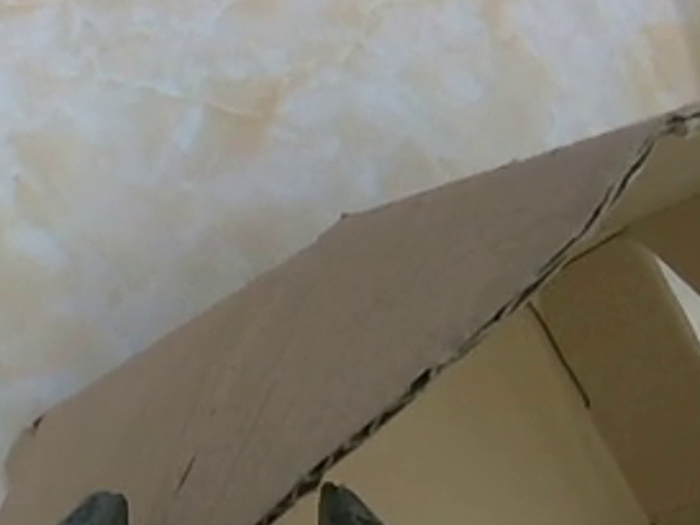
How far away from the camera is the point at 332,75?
473 mm

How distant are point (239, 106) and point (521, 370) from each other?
16.9 cm

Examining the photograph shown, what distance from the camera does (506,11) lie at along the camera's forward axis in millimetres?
538

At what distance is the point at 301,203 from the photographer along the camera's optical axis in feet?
1.440

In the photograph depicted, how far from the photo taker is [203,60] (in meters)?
0.446

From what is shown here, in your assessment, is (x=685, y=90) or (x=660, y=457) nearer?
(x=660, y=457)

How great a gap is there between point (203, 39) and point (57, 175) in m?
0.098

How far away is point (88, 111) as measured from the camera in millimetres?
411

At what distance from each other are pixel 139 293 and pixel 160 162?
6.0 centimetres

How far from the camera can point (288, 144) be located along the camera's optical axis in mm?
448

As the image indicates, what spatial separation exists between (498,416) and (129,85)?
0.691ft

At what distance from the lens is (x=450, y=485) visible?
415 mm

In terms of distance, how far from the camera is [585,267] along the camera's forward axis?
437 mm

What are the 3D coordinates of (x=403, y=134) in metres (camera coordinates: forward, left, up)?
(0.478, -0.023, 0.058)

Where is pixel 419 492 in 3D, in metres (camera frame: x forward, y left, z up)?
(0.408, -0.028, -0.094)

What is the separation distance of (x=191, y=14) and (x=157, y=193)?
0.091 m

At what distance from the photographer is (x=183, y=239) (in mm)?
407

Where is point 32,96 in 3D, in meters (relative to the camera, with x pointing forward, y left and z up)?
(0.402, 0.129, 0.067)

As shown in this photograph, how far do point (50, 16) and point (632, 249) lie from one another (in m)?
0.256
